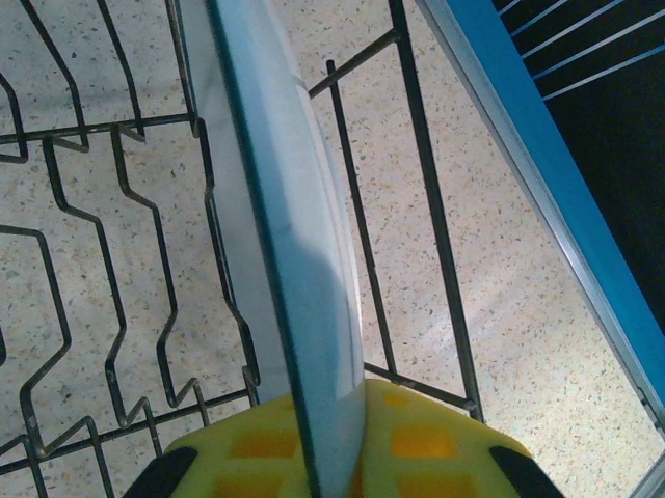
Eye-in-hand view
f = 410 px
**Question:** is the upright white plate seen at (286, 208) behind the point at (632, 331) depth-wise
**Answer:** No

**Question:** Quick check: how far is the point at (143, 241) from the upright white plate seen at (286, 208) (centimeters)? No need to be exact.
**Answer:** 20 cm

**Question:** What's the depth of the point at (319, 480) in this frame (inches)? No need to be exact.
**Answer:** 2 in

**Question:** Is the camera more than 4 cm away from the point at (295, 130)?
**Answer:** Yes

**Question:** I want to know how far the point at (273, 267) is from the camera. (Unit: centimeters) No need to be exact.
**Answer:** 5 cm

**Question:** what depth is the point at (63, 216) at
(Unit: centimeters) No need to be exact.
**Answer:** 21 cm

